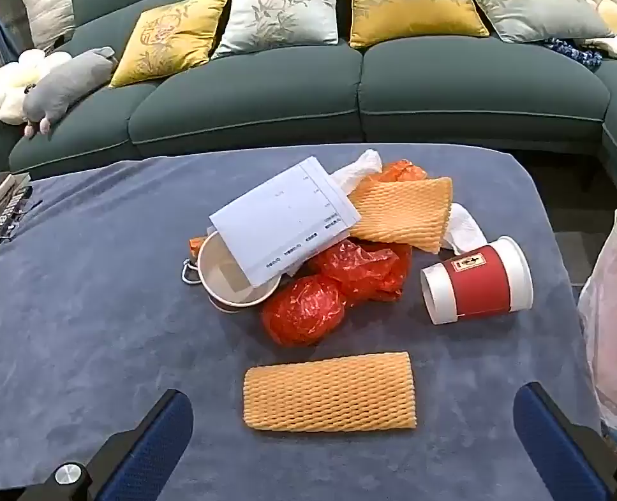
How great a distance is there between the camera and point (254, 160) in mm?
605

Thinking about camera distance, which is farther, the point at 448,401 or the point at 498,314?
the point at 498,314

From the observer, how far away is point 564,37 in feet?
3.00

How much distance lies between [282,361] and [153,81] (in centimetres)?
126.9

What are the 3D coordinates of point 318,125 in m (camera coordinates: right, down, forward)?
(0.021, -0.336, 1.018)

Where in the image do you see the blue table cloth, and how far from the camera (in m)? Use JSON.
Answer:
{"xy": [61, 338], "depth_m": 0.409}

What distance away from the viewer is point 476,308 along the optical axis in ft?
1.00

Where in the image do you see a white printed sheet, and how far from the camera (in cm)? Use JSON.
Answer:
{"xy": [284, 227], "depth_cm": 33.1}

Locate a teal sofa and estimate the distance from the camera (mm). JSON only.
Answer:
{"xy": [361, 96], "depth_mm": 956}

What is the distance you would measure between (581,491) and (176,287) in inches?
17.03

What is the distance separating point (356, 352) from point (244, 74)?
3.248ft

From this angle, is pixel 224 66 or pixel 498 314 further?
pixel 224 66

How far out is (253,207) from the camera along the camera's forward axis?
1.098ft

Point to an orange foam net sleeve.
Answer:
(329, 392)

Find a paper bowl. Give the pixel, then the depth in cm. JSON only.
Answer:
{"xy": [233, 278], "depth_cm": 32.8}

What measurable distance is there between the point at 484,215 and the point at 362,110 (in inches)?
24.86

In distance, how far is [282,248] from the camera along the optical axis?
0.33 metres

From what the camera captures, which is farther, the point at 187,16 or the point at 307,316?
the point at 187,16

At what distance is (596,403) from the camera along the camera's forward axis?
249 mm

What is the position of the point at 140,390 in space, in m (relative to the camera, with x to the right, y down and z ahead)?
(-0.169, 0.134, 0.345)

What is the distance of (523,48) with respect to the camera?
0.92 m

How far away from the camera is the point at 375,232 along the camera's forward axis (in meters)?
0.35
